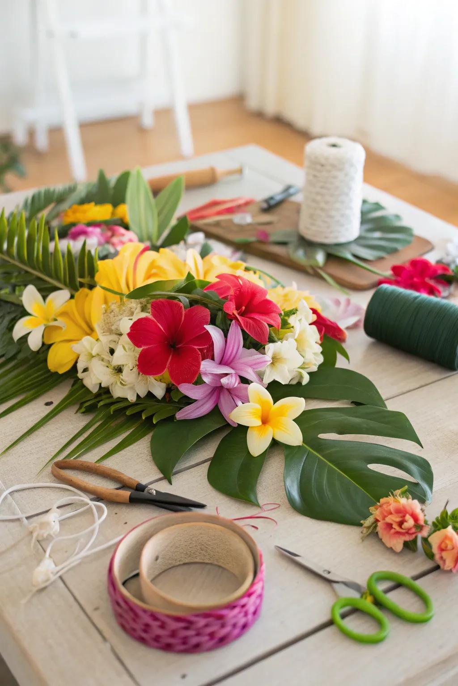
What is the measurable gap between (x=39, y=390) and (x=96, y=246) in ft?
1.01

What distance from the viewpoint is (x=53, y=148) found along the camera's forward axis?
347 cm

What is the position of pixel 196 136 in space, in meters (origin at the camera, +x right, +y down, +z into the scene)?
(-0.16, -1.02, 3.64)

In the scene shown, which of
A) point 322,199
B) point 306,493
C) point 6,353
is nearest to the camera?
point 306,493

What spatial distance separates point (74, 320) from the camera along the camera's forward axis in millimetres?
1050

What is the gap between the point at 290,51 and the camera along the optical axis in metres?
3.68

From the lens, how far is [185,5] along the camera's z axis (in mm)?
3678

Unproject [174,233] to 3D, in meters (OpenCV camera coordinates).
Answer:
(-0.09, -0.19, 1.26)

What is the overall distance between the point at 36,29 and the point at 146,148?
2.25 feet

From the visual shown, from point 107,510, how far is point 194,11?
3446 mm

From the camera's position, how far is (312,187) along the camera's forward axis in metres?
1.35

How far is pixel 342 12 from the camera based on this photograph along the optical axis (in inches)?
129

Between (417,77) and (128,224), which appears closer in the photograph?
(128,224)

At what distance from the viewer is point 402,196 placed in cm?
300

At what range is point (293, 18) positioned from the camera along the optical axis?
141 inches

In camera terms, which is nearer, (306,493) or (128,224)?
(306,493)

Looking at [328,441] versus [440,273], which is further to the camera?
[440,273]

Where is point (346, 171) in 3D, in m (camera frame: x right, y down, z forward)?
(0.21, -0.31, 1.32)

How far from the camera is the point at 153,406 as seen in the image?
95cm

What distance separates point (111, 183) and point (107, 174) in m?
1.63

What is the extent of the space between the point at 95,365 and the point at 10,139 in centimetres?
283

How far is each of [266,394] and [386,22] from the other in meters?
2.69

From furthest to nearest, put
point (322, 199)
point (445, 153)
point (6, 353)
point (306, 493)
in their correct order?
point (445, 153), point (322, 199), point (6, 353), point (306, 493)
